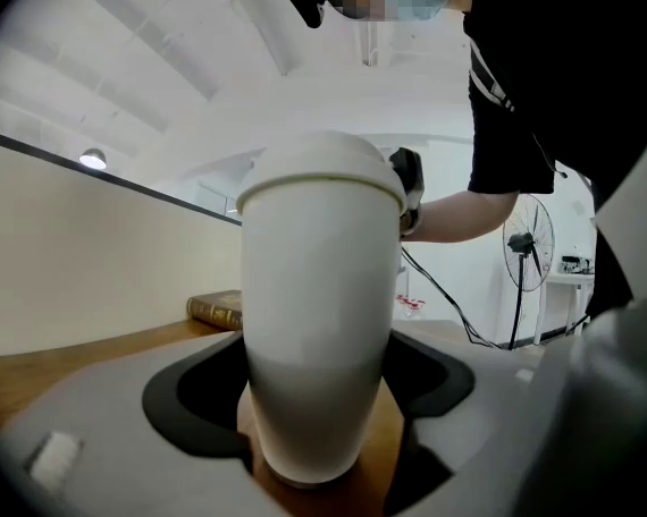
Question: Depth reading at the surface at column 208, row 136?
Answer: I'd say 191.7 centimetres.

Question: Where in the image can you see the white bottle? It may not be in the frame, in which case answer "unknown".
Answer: column 320, row 336

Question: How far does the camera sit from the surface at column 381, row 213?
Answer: Somewhere near 6.2 centimetres.

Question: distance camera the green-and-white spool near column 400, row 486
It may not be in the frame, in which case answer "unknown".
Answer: unknown

